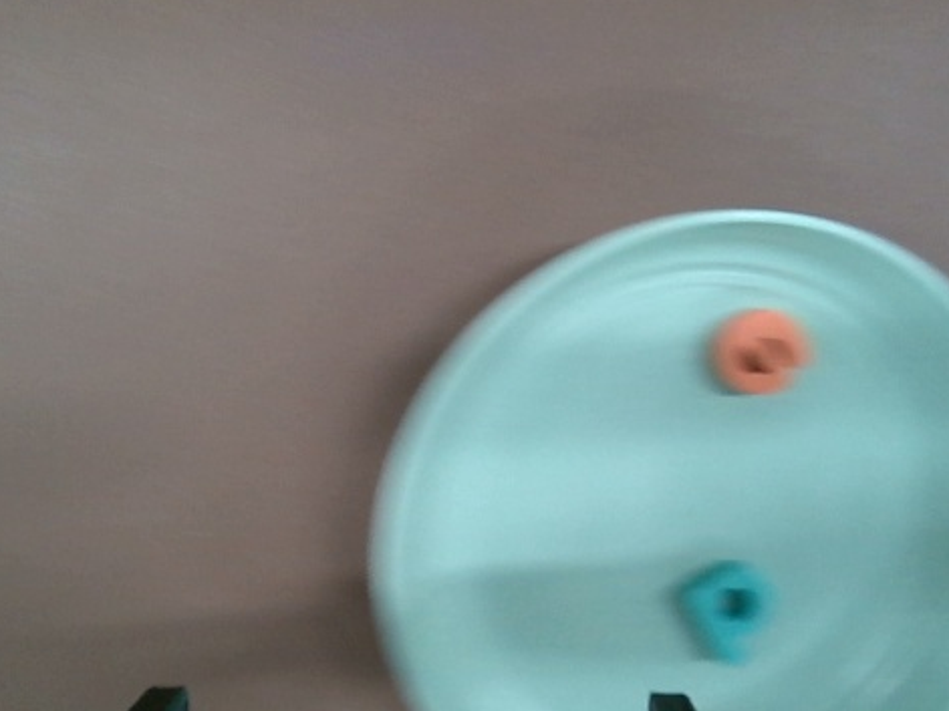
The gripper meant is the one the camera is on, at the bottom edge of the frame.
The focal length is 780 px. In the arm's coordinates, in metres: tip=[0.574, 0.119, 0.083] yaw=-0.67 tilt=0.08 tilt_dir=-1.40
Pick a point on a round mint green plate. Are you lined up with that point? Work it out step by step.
Round mint green plate: pixel (494, 544)
Spot straight below the gripper: (423, 589)
Offset right in the picture ≈ 0.022 m
Offset up in the picture ≈ 0.010 m
Picture right, in the arm's axes = (cos(yaw), sin(yaw)) = (cos(-0.67), sin(-0.67)) = (0.784, -0.621)
Picture up, in the arm's axes = (-sin(yaw), cos(yaw)) = (0.621, 0.784)
Move = offset right × picture right + offset up × picture up = 0.022 × (0.784, -0.621) + 0.010 × (0.621, 0.784) = (0.023, -0.006) m
New position = tip + move = (0.574, 0.119) + (0.023, -0.006) = (0.597, 0.113) m
Distance to move = √(0.023² + (-0.006)²) = 0.024 m
Lined up (within 0.02 m)? 0.024 ≥ 0.02, so no
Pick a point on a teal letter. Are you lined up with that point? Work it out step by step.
Teal letter: pixel (726, 611)
Spot straight below the gripper: (423, 589)
Offset right in the picture ≈ 0.097 m
Offset up in the picture ≈ -0.016 m
Picture right, in the arm's axes = (cos(yaw), sin(yaw)) = (cos(-0.67), sin(-0.67)) = (0.784, -0.621)
Picture up, in the arm's axes = (-sin(yaw), cos(yaw)) = (0.621, 0.784)
Move = offset right × picture right + offset up × picture up = 0.097 × (0.784, -0.621) + (-0.016) × (0.621, 0.784) = (0.066, -0.073) m
New position = tip + move = (0.574, 0.119) + (0.066, -0.073) = (0.640, 0.046) m
Distance to move = √(0.066² + (-0.073)²) = 0.098 m
Lined up (within 0.02 m)? 0.098 ≥ 0.02, so no
